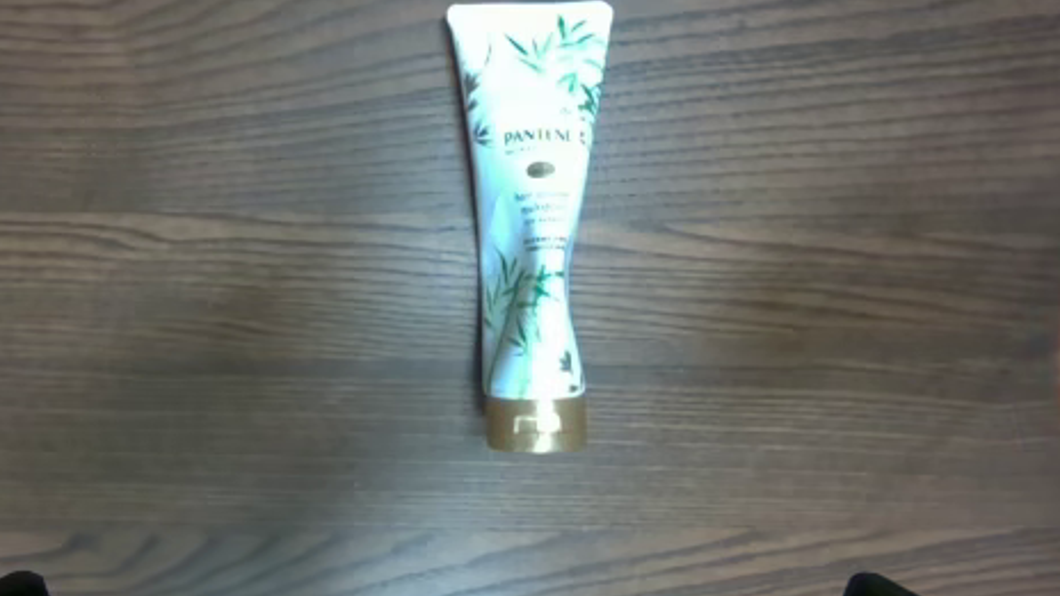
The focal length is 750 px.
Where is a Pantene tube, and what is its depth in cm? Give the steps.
Location: (531, 44)
Endpoints: (530, 5), (530, 450)
Size in the image = 450 - 5 = 445 px
True size ≈ 20.9 cm
Depth = focal length × true size / size in the image = 750 × 20.9 / 445 = 35.2 cm
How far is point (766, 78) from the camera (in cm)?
37.6
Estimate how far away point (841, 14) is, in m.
0.374
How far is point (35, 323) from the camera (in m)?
0.366
